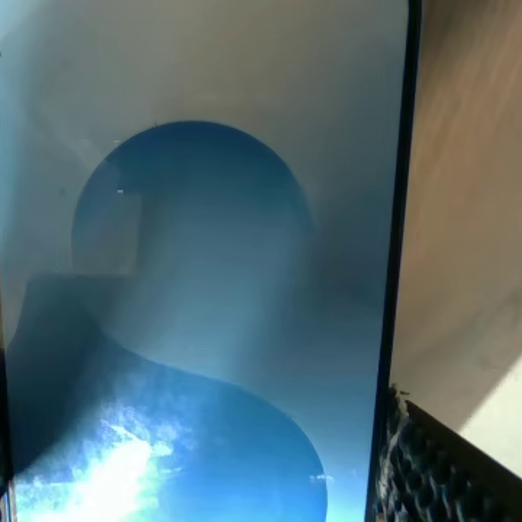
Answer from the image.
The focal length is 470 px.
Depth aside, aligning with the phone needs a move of 0.1 cm to the right and 6.0 cm up.
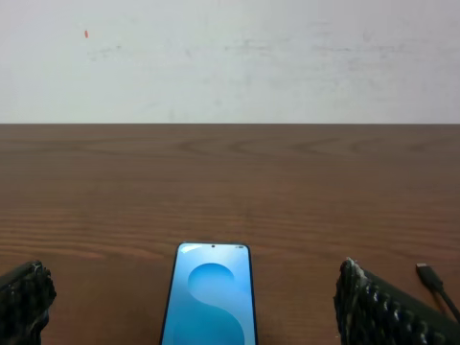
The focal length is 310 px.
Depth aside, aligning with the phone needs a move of 1.2 cm to the right and 14.4 cm down.
